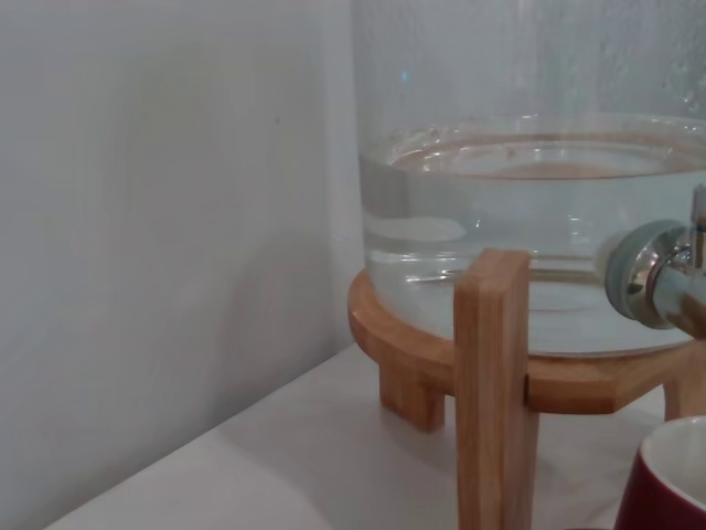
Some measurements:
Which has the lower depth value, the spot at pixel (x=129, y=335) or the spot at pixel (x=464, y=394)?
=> The spot at pixel (x=464, y=394) is nearer the lens.
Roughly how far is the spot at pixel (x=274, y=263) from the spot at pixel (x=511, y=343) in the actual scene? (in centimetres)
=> Straight line: 23.2 cm.
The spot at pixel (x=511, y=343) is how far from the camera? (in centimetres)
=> Roughly 19.7 cm from the viewpoint.
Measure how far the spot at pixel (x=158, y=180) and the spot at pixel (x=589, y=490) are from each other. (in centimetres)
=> Around 25.2 cm, point to point.
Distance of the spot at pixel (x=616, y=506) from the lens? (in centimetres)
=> It's roughly 30.2 cm from the lens.
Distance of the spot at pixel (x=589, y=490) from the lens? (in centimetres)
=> That's 31.3 cm.
